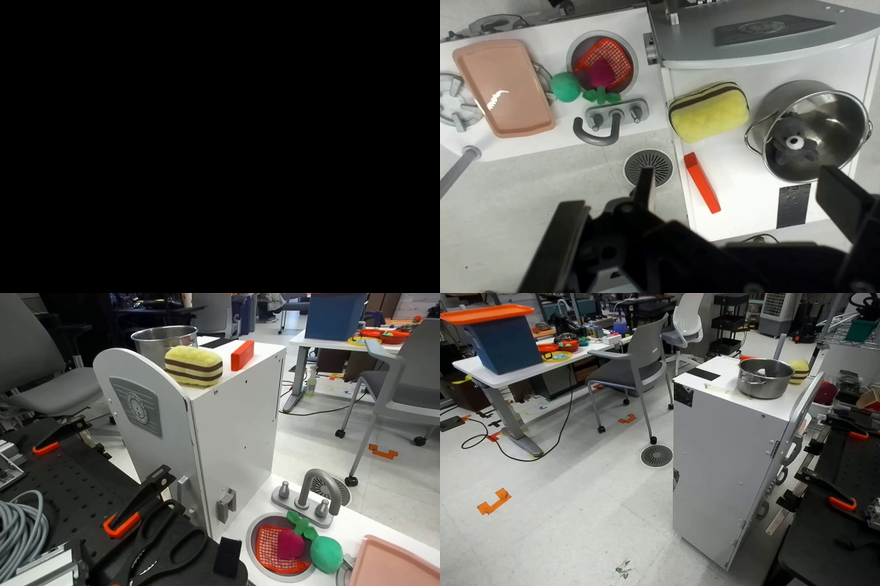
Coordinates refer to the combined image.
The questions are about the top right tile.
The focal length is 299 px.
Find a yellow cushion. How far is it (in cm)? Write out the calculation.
Location: (710, 118)
Edges: (671, 125), (746, 98)
Apparent size = √((746 − 671)² + (125 − 98)²) = 80 px
True size ≈ 8.4 cm
Depth = focal length × true size ÷ apparent size = 299 × 8.4 ÷ 80 = 31.4 cm
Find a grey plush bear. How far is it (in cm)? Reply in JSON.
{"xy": [793, 140], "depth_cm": 35.8}
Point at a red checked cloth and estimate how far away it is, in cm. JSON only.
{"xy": [615, 53], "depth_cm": 70.6}
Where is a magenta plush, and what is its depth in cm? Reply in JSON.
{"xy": [600, 73], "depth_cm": 71.1}
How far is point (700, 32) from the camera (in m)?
0.39
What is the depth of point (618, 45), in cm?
68.7
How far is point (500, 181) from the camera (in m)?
1.35
